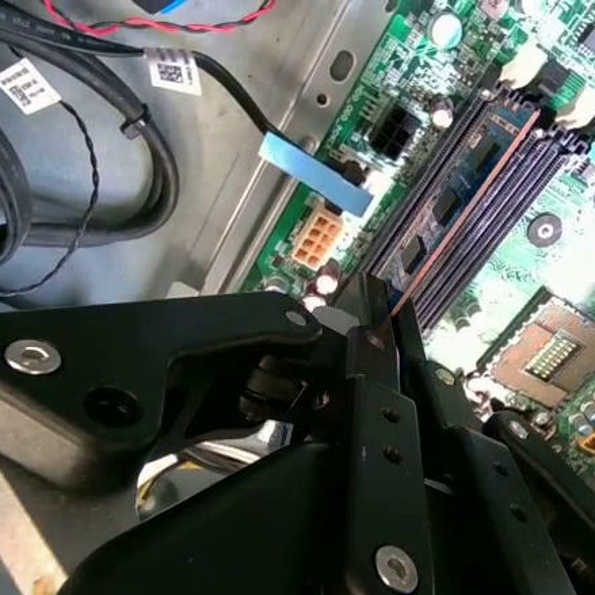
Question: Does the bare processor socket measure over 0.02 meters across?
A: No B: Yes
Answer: B

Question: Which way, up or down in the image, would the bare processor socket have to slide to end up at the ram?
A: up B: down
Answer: A

